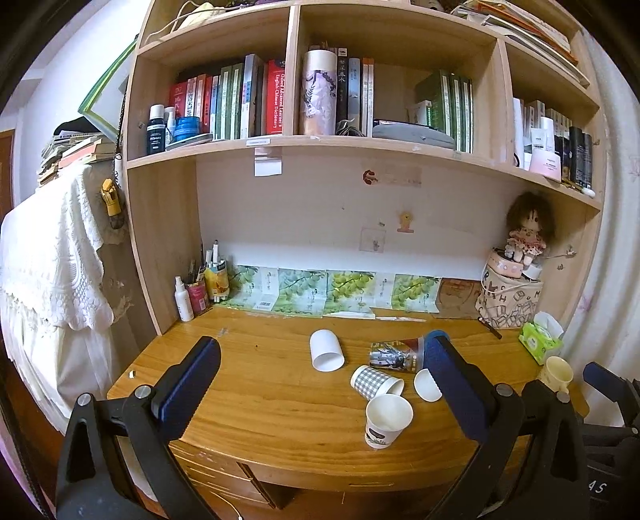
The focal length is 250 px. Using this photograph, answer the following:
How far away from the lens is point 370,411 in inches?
12.21

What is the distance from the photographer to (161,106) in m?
0.392

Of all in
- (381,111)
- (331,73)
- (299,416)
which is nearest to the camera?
(331,73)

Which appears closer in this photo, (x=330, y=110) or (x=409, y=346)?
(x=330, y=110)

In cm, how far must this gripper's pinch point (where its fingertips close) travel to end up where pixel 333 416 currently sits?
34.2

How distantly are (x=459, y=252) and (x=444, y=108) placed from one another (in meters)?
0.433

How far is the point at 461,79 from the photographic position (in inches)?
14.37

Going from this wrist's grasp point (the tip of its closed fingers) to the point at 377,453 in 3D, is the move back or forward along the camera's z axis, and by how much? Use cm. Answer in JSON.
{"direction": "forward", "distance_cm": 17.7}

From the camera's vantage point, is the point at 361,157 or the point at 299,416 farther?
the point at 361,157

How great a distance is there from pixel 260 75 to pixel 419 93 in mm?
397

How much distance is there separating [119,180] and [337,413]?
665mm

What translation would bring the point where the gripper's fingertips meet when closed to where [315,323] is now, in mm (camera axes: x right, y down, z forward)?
(-12, 116, 522)

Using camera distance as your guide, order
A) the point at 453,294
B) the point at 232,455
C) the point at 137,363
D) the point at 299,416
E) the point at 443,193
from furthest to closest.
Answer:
the point at 453,294 > the point at 443,193 > the point at 137,363 > the point at 299,416 > the point at 232,455

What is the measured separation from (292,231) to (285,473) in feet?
1.982

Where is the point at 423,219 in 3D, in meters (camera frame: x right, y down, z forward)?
(0.295, -0.136, 0.655)

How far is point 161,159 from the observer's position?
366 millimetres

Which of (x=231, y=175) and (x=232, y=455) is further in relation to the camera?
(x=231, y=175)

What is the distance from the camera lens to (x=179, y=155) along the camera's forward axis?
1.186ft

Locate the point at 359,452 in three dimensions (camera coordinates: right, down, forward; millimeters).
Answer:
(63, 297, 312)

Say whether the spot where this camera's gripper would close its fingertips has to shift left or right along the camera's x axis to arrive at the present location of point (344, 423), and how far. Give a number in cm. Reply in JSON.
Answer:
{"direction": "right", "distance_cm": 4.2}

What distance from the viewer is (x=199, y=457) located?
34.4 centimetres

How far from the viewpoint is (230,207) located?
695mm

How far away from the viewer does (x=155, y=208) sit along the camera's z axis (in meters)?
0.500

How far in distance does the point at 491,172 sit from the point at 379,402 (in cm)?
68.6

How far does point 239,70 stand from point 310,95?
239 millimetres

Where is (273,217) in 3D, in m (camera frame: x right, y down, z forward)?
(-0.136, -0.144, 0.696)

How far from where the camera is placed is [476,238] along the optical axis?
652mm
